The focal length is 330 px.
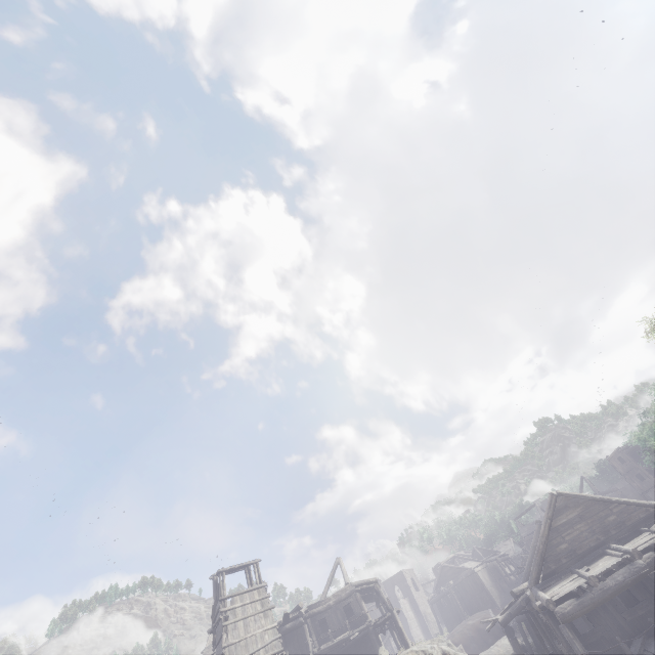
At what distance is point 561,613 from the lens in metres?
14.5

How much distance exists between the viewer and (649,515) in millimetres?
17203

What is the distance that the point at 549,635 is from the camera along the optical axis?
18.7m

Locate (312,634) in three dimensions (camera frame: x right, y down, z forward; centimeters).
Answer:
(-126, 2596, 2773)

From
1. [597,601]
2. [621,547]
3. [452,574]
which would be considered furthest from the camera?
[452,574]

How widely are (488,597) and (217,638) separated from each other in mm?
48265

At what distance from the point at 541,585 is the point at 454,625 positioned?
48.9 m

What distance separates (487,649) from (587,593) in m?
33.1

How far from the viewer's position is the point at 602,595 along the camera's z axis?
47.4 ft

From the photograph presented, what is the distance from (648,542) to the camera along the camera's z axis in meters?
15.4

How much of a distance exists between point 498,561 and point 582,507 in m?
50.4

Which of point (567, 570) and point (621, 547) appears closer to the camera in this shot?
point (621, 547)

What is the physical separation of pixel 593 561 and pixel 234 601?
2189 cm

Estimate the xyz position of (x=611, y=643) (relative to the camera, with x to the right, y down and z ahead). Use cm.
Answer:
(1287, 1430, 1484)

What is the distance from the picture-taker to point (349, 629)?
2600 cm

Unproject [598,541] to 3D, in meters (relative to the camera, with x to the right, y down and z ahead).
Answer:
(14.32, 11.34, 17.33)

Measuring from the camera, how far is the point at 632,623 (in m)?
15.0

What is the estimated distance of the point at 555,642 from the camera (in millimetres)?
18016

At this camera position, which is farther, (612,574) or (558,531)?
(558,531)

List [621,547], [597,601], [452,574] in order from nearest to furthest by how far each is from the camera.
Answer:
[597,601]
[621,547]
[452,574]

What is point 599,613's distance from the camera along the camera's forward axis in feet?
51.1

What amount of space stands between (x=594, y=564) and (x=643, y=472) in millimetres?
46816

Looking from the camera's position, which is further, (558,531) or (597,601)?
(558,531)
